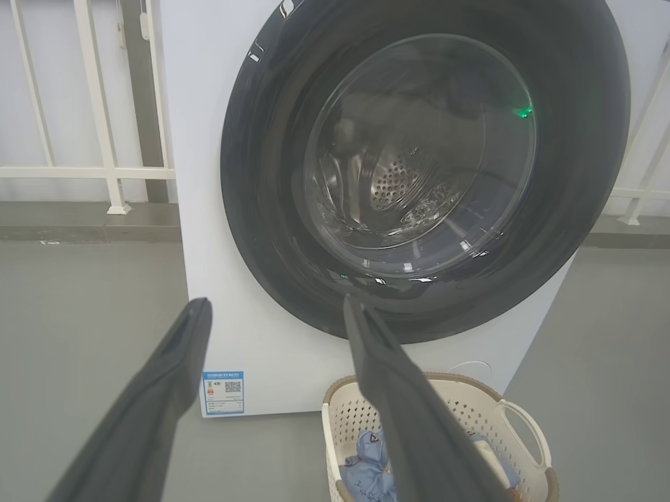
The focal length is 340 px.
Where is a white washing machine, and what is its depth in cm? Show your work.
Location: (400, 127)
Edges: (180, 208), (601, 208)
Span in pixels = 601 - 180 = 421 px
Physical span ≈ 53.5 cm
Distance = focal length * physical span / span in pixels = 340 * 53.5 / 421 = 43.2 cm
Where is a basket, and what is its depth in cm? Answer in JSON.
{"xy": [474, 401], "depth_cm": 56.8}
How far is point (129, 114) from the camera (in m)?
1.153
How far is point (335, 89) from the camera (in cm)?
37.7
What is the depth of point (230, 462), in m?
0.563
